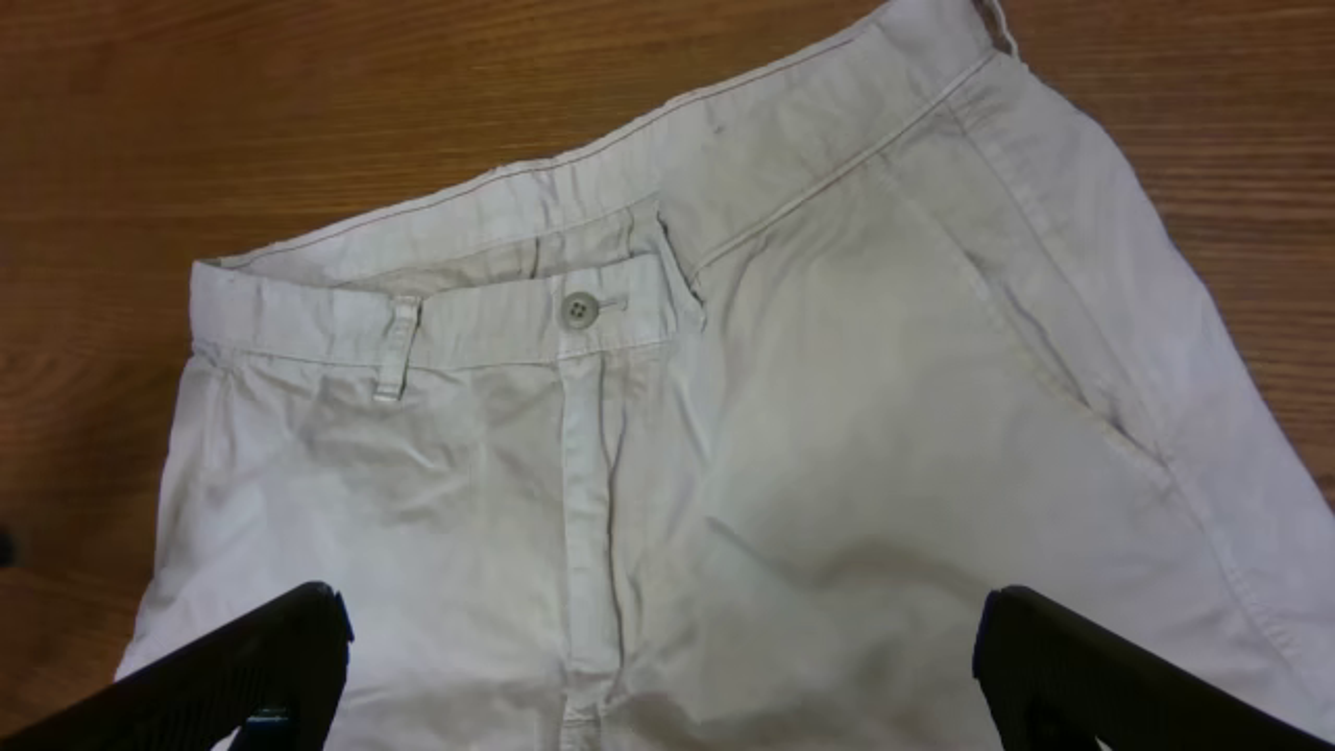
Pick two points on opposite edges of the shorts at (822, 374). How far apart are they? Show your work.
Actual size ≈ 48.0 cm
Endpoints: (184, 379), (1246, 372)
Size in pixels = √((1246 − 184)² + (379 − 372)²) = 1062 px
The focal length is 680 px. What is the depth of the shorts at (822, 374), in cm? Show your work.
Depth = focal length × actual size / size in pixels = 680 × 48.0 / 1062 = 30.7 cm
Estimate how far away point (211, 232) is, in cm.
39.1
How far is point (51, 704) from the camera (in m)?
0.370
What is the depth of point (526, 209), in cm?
32.9
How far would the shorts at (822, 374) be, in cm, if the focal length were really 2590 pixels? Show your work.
Depth = focal length × actual size / size in pixels = 2590 × 48.0 / 1062 = 117.1 cm
